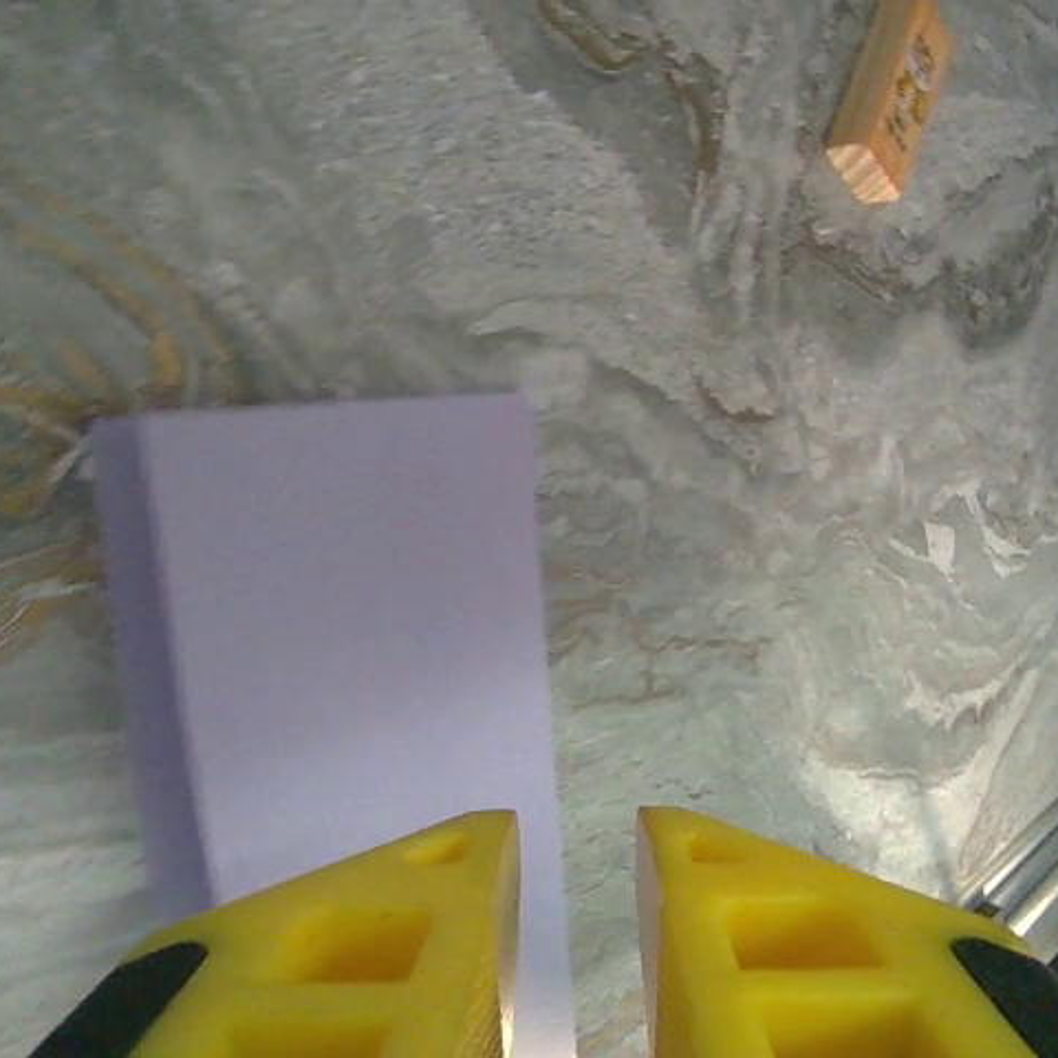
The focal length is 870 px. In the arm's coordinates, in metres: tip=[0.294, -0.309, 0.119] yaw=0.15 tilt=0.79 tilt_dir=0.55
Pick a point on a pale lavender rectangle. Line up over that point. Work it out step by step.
Pale lavender rectangle: pixel (338, 684)
Spot straight below the gripper: (295, 692)
Gap right in the picture ≈ 0.008 m
Gap up in the picture ≈ -0.001 m
Picture right, in the arm's axes = (cos(yaw), sin(yaw)) = (cos(0.15), sin(0.15)) = (0.989, 0.149)
Picture up, in the arm's axes = (-sin(yaw), cos(yaw)) = (-0.149, 0.989)
Move = gap right · picture right + gap up · picture up = 0.008 · (0.989, 0.149) + (-0.001) · (-0.149, 0.989) = (0.008, 0.000) m
New position = tip + move = (0.294, -0.309) + (0.008, 0.000) = (0.302, -0.309) m
Distance to move = √(0.008² + 0.000²) = 0.008 m
Lined up to begin with (within 0.02 m)? 0.008 < 0.02, so yes
